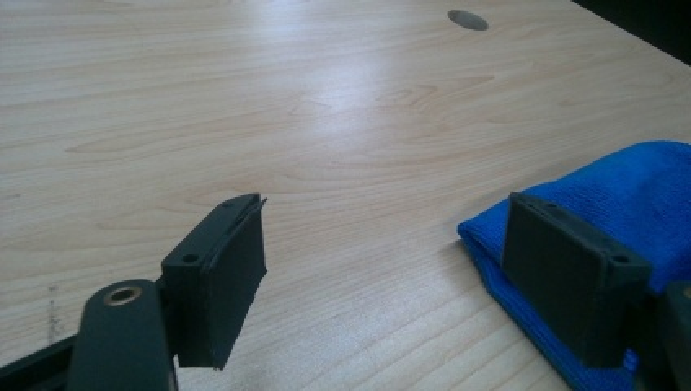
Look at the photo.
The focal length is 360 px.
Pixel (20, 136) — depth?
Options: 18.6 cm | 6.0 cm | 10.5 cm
18.6 cm
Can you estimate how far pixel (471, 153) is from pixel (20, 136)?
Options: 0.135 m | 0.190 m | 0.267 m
0.267 m
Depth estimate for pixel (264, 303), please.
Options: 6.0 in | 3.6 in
6.0 in
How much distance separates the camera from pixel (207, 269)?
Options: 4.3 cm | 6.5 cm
6.5 cm
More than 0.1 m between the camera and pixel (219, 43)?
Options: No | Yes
Yes
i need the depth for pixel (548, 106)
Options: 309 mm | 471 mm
309 mm
